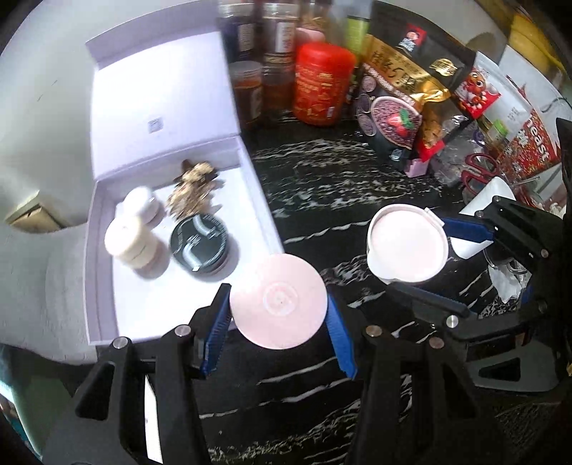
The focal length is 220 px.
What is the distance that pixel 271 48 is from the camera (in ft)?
0.920

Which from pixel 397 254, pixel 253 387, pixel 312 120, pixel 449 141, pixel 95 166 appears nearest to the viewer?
pixel 397 254

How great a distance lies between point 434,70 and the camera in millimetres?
188

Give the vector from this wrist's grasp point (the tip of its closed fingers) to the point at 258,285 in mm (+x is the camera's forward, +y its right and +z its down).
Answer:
(-22, -11, -7)

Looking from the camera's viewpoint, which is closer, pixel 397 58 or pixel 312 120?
pixel 397 58

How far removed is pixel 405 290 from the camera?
110 millimetres

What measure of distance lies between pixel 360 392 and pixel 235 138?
355mm

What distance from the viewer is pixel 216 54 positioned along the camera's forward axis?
0.241m

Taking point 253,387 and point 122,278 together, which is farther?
point 122,278

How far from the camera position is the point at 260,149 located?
1.138 ft

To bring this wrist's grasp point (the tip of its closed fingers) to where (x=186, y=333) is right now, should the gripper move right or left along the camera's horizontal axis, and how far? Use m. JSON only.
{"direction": "left", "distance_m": 0.036}

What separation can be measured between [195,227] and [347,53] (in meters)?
0.367

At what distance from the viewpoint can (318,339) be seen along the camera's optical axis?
218mm

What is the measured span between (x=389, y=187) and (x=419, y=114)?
0.134 m

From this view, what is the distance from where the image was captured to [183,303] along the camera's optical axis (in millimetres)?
223

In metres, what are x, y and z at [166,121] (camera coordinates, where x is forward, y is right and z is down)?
(0.244, -0.153, -0.147)

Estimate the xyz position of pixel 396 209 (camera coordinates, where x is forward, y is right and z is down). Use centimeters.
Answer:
(13.8, 8.2, -1.4)

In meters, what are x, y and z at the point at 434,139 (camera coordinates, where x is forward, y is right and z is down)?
(0.277, 0.259, -0.150)

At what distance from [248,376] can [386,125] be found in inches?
16.13

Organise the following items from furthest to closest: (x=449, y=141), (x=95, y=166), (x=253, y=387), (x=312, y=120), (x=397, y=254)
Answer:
1. (x=312, y=120)
2. (x=449, y=141)
3. (x=95, y=166)
4. (x=253, y=387)
5. (x=397, y=254)

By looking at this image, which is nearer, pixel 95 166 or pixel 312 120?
pixel 95 166

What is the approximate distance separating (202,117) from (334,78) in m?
0.218

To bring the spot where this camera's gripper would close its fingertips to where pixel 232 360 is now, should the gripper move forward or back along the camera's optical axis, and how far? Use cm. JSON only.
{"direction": "forward", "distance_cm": 7.1}

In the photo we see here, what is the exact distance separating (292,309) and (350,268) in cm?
17.6

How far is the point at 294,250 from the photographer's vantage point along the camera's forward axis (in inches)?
10.49

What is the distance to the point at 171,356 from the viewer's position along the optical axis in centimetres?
6.0

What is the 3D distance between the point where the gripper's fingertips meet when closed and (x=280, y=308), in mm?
27
